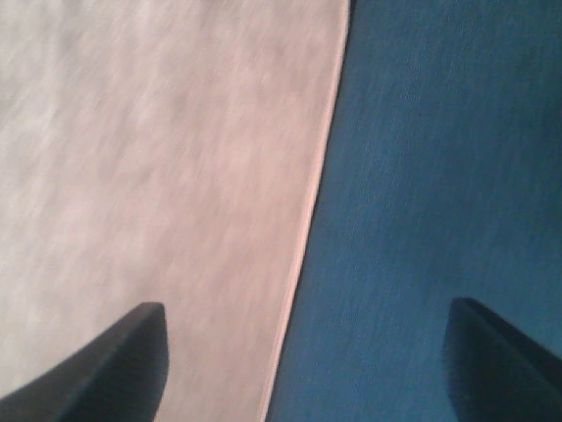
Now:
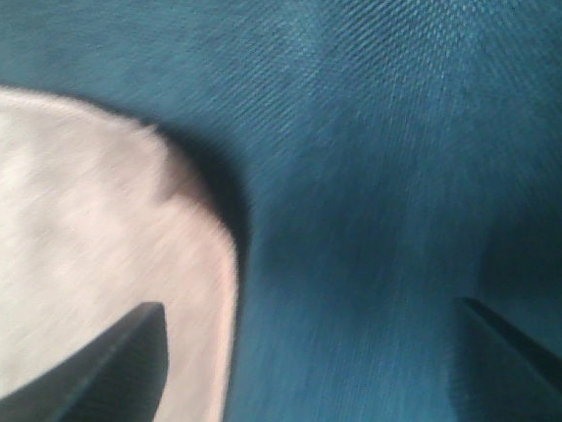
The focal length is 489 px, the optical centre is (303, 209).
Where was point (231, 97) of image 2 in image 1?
out of view
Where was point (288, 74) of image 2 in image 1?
out of view
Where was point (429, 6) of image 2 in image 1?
out of view
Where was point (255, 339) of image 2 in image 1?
[356, 60]
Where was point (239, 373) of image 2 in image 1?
[343, 86]
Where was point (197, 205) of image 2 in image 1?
out of view
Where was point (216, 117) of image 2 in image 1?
out of view
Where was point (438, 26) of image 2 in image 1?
out of view
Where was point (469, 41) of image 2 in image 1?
out of view
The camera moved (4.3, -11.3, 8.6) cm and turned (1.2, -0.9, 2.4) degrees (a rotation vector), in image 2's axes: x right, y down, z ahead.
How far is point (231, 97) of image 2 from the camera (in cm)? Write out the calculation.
In image 1: out of view, so can't triangulate
Depth: about 15.4 cm
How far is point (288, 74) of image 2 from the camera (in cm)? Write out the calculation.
In image 1: out of view, so can't triangulate
Depth: about 14.8 cm
